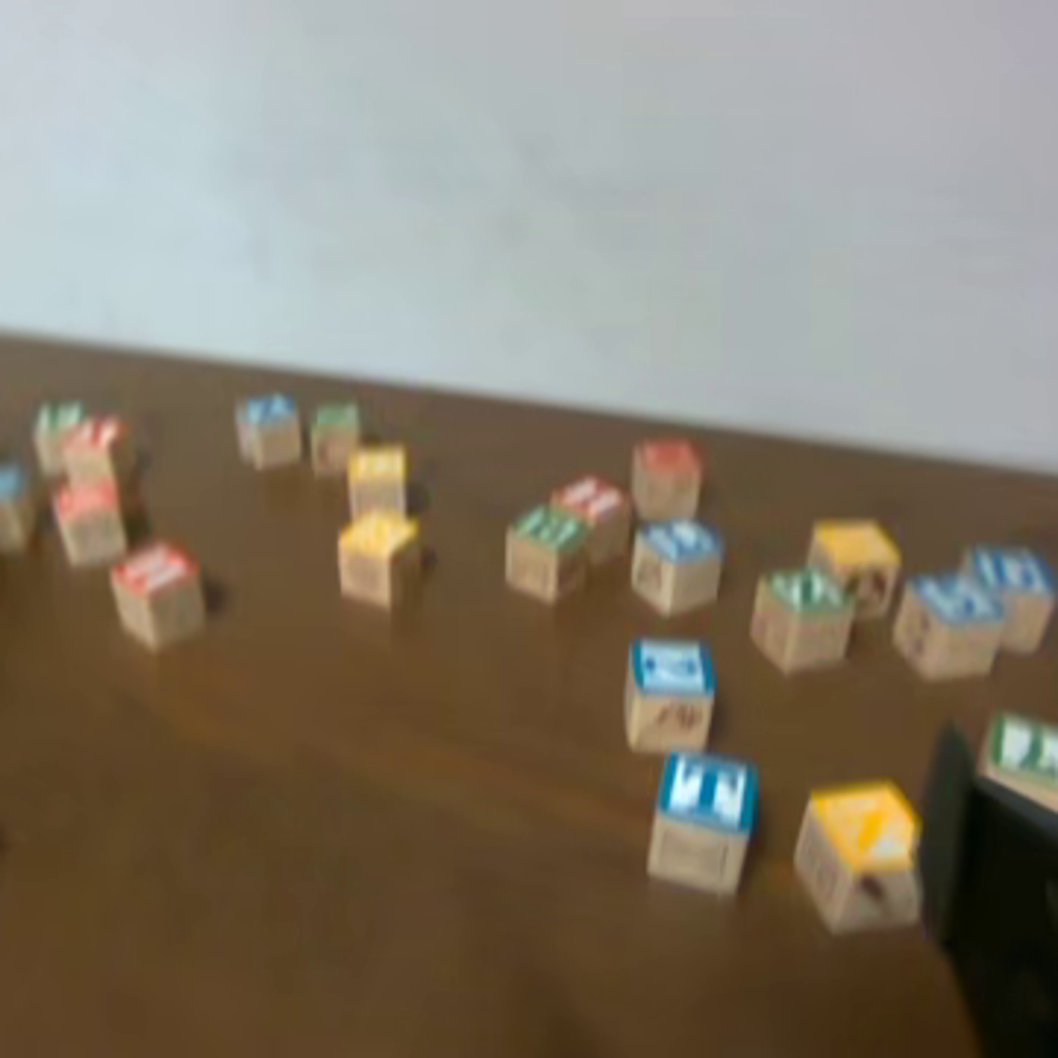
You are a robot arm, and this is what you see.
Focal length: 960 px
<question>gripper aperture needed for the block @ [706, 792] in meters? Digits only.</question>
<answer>0.030</answer>
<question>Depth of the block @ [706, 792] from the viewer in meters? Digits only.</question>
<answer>0.312</answer>
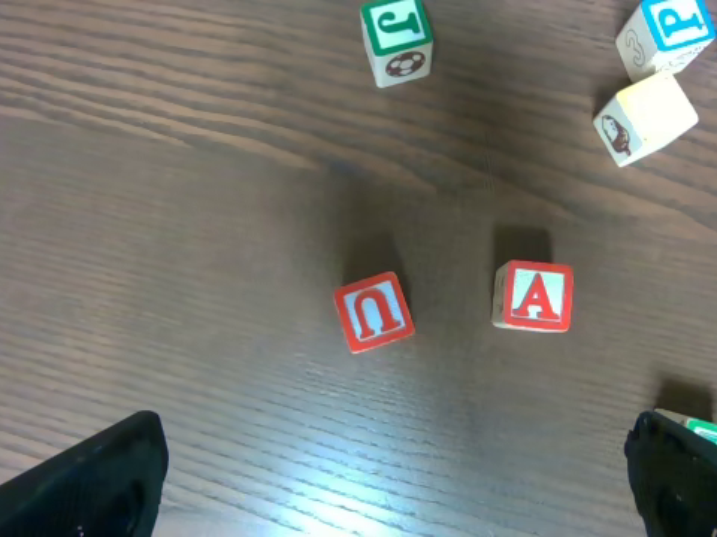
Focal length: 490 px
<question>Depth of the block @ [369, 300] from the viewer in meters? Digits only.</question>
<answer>0.218</answer>
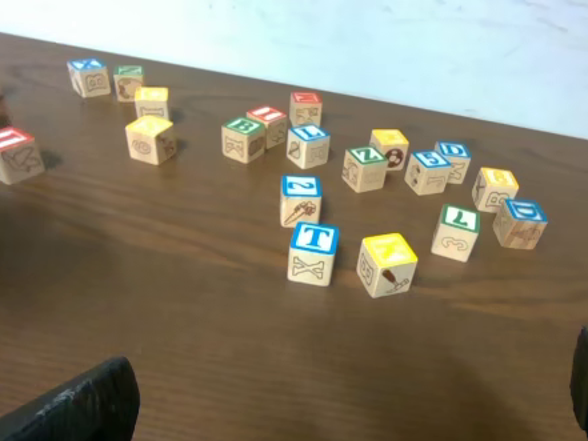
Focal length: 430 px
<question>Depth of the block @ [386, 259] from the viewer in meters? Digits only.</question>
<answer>0.284</answer>
